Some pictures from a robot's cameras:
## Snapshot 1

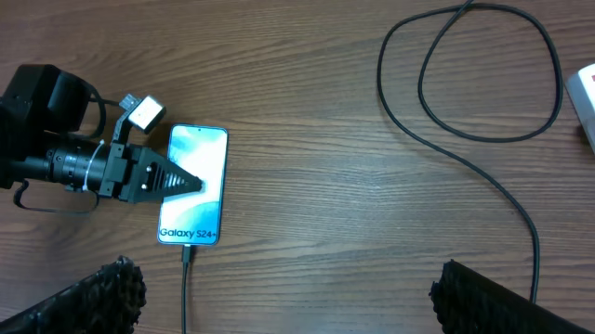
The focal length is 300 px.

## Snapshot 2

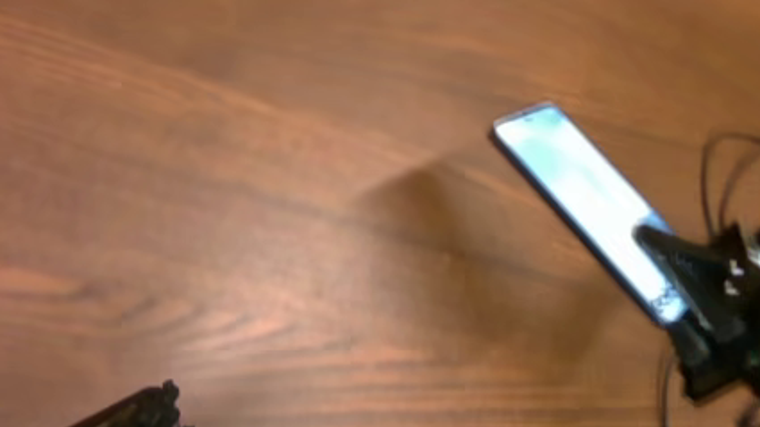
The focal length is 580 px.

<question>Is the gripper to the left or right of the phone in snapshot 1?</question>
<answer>right</answer>
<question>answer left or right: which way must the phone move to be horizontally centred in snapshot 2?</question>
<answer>left</answer>
